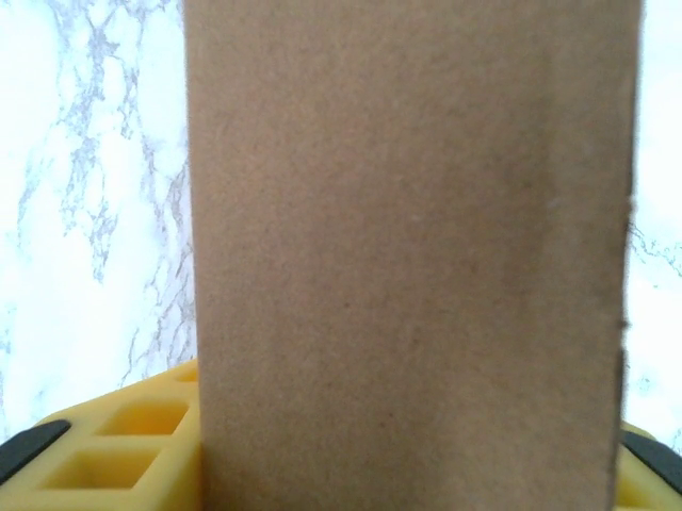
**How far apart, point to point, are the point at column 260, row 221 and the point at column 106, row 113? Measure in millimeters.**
336

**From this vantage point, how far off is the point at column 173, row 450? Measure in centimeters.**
5.8

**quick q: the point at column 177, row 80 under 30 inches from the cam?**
yes

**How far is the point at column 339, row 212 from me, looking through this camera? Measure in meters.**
0.052

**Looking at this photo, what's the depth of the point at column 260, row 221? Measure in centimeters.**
5.5

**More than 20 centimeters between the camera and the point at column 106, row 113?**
yes

